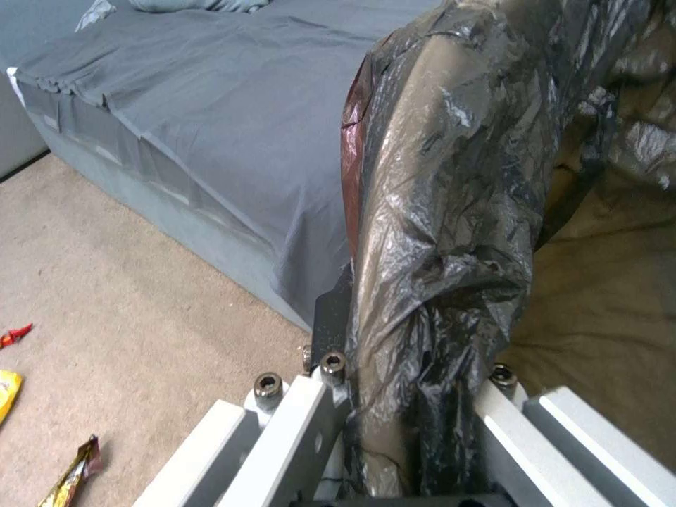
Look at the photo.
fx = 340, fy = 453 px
What distance is the point at (251, 254) from the camera at? Give it in inches. Return JSON.
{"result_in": 23.7}

Q: distance between the point at (10, 134) and the point at (213, 172)? Give it in inches. Return JSON.
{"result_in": 47.6}

In terms of depth, which comes first from the camera: the point at (234, 66) or the point at (10, 134)? Return JSON.
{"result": "point at (234, 66)"}

